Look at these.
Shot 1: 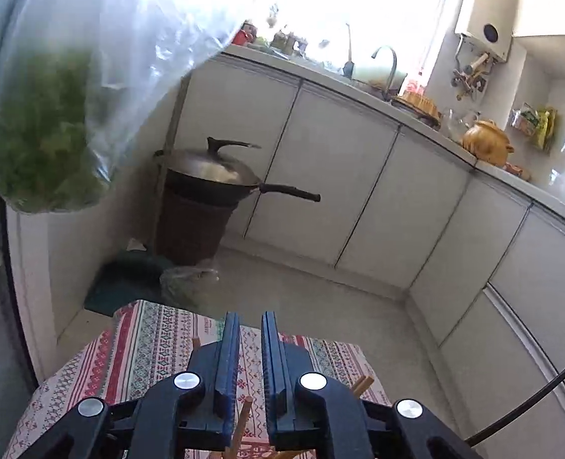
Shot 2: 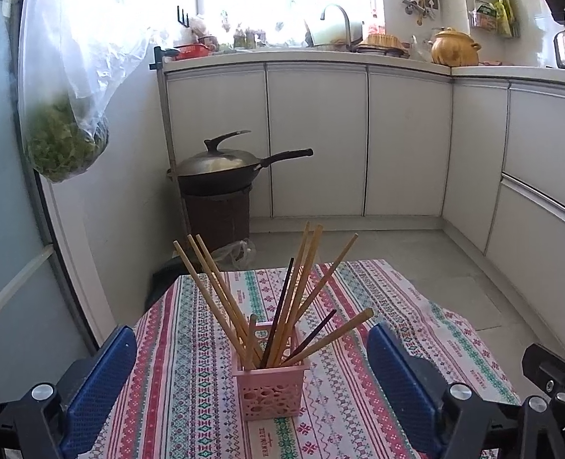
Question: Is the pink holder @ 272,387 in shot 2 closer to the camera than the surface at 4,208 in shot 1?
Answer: no

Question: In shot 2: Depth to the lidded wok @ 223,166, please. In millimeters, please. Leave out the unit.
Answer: 935

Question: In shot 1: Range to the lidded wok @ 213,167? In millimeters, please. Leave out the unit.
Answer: 843

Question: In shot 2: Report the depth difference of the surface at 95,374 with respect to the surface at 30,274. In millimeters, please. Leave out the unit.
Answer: -223

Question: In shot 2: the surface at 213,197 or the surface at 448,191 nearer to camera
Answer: surface at 213,197

